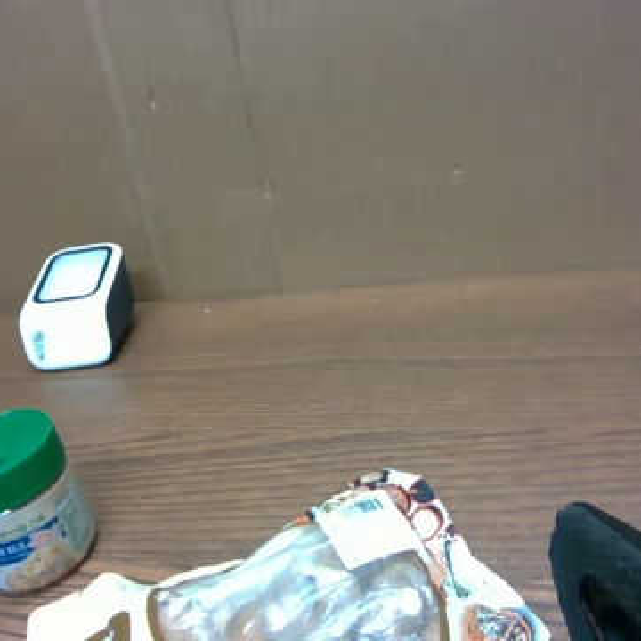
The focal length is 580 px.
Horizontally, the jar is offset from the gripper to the left.
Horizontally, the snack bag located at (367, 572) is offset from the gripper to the right.
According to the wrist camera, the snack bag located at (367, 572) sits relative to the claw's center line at 143 mm down.
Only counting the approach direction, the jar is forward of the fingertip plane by 167 mm.
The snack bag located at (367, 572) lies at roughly 262 mm from the camera.
